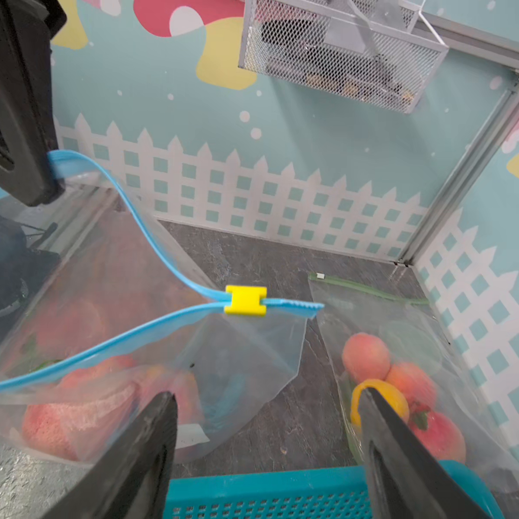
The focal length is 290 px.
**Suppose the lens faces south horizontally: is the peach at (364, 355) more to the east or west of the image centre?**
west

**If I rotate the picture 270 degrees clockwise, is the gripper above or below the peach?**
below

